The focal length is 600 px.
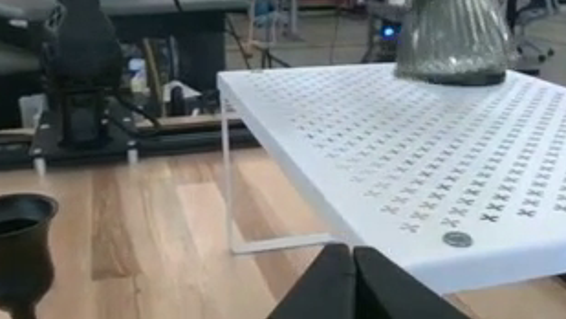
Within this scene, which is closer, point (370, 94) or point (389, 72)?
point (370, 94)

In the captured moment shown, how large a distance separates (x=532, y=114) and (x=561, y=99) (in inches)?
1.87

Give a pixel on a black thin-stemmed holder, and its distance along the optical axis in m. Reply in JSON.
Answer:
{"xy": [11, 275], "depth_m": 0.184}

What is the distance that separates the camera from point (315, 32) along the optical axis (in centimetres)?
413.8

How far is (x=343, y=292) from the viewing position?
8.3cm

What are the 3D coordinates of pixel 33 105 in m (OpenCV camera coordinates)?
(-0.425, -0.092, 1.025)

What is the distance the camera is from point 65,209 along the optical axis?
0.586 metres

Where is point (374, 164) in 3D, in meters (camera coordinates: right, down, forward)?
(0.041, 0.002, 0.267)

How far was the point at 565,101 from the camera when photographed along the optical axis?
1.231 ft

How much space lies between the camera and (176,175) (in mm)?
674

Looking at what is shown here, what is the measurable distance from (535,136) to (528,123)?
0.024 m

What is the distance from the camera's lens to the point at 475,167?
0.262 meters

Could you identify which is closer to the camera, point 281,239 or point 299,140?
point 299,140

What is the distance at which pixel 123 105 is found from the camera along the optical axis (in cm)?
75.6

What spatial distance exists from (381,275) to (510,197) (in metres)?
0.162

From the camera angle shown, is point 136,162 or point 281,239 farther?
point 136,162

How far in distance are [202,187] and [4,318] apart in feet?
0.853

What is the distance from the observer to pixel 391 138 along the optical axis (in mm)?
304
